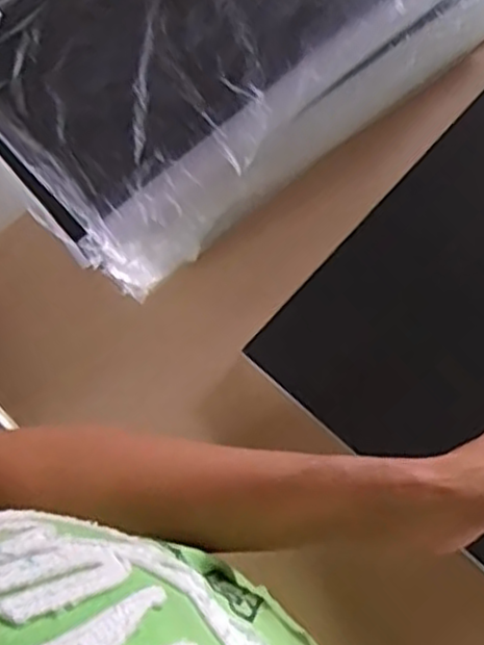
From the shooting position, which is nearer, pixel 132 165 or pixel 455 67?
pixel 132 165

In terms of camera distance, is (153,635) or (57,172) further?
(57,172)

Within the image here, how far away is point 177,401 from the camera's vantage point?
51.8 cm

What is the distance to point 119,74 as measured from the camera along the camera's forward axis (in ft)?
1.691

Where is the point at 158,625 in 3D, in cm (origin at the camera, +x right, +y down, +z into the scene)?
(-2.5, 9.5, 24.0)

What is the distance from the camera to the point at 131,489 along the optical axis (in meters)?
0.353

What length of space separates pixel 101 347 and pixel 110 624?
313mm

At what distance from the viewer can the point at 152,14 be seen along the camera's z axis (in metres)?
0.524

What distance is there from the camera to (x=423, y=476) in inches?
14.11

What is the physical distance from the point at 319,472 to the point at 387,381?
0.205m

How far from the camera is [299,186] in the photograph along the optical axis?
1.754ft

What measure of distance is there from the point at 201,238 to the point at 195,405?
0.116 meters

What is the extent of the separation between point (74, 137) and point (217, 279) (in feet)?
0.443

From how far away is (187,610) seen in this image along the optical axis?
10.25 inches

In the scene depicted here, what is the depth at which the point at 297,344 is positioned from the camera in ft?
1.691

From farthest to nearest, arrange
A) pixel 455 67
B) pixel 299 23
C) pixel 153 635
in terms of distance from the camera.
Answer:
1. pixel 455 67
2. pixel 299 23
3. pixel 153 635

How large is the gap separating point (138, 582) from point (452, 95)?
1.420ft

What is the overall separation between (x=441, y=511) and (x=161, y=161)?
282 mm

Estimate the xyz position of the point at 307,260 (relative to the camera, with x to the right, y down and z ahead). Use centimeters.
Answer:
(4.6, -4.4, 51.6)

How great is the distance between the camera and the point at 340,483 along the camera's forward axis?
35.6 cm

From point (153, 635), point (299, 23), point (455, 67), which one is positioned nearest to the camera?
point (153, 635)

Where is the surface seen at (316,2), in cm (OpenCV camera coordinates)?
(5.1, -21.7, 48.9)

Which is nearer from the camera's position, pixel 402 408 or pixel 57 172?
pixel 57 172
